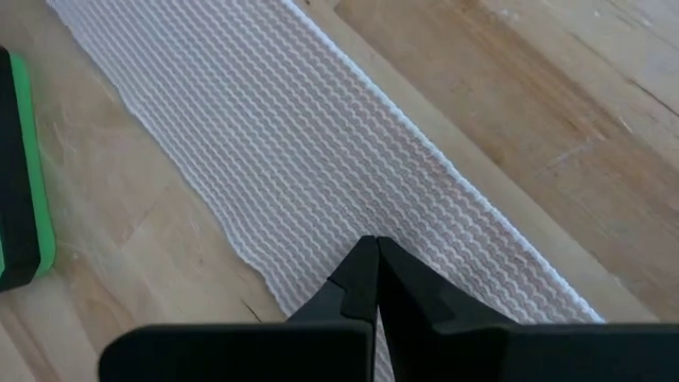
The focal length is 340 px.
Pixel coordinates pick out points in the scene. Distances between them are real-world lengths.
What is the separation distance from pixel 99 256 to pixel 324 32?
0.134 meters

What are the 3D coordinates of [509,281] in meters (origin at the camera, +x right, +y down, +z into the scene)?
(0.047, 0.025, 0.098)

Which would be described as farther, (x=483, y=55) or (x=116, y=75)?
(x=116, y=75)

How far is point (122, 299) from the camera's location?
14.7 cm

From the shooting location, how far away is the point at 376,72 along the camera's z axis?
109 mm

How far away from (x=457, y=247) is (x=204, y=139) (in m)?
0.098

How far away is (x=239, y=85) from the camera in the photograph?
0.124m

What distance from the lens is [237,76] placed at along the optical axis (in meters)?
0.125

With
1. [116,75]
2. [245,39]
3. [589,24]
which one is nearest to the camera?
[589,24]

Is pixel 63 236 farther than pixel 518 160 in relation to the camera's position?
Yes

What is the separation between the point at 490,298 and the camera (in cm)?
10.0

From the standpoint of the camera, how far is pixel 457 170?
0.335ft

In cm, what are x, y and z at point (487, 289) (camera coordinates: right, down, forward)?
(4.2, 2.8, 10.0)

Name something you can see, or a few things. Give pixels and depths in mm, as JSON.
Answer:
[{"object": "flat strip", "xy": [425, 244], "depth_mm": 105}]

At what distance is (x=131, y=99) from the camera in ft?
0.463

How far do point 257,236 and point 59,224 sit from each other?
105mm

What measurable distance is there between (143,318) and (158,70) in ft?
0.336

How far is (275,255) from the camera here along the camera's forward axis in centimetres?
12.3
